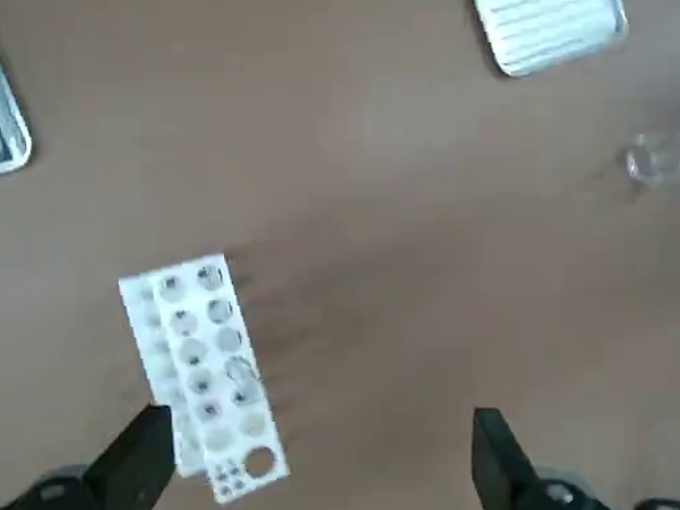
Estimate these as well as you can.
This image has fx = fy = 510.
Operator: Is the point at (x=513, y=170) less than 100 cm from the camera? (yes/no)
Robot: yes
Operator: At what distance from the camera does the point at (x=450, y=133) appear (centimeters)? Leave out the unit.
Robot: 67.1
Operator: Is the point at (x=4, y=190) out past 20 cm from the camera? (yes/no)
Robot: yes
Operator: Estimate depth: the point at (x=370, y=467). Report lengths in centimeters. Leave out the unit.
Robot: 62.5
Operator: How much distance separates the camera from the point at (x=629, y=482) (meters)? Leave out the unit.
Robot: 0.764
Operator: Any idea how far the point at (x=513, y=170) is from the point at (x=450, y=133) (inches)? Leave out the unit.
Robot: 4.3
